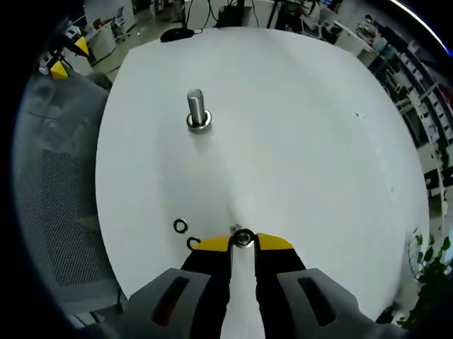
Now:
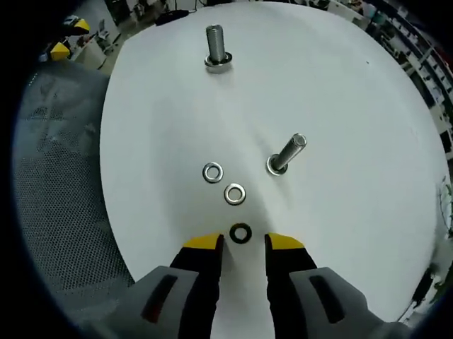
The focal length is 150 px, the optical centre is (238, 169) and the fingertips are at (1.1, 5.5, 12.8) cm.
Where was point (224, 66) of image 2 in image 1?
[203, 128]
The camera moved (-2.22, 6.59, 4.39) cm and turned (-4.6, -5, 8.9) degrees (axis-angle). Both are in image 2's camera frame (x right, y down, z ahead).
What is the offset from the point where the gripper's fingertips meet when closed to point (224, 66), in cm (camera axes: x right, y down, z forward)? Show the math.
Match in image 1: (203, 128)
Lens distortion: too large to triangulate
Depth by eye: about 15.8 cm
Right of the camera: about -1.8 cm
Down from the camera: about -13.2 cm
From the fingertips = (right, down, depth) - fingertips = (-1.8, -13.2, 15.8) - (1.1, 5.5, 12.8) = (-2.9, -18.7, 3.0) cm
Between the fingers? no
